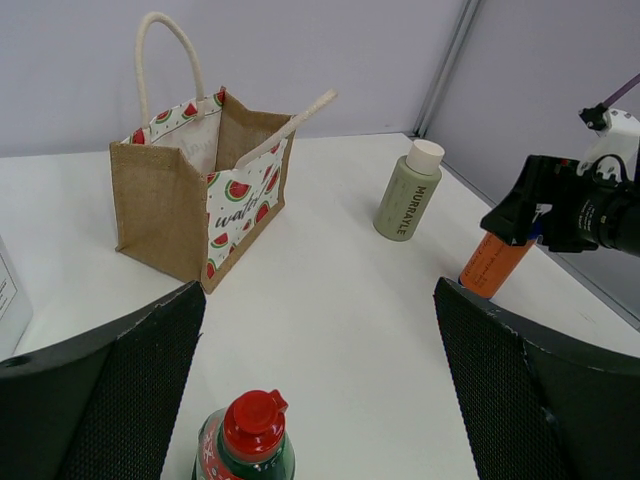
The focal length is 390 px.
1. Check: the canvas bag located at (161, 210) nearer than 200 millimetres to camera? Reply YES or NO.
NO
2. Checking: how far is the dark green bottle located at (251, 440) from my camera right now in mm? Just the number.
182
3. Length of the straight line joining the dark green bottle located at (251, 440) and point (245, 401) in mm? Just the number.
18
4. Guess how far the table located at (340, 301) is from the lens. Give it in mm. Just the number.
509
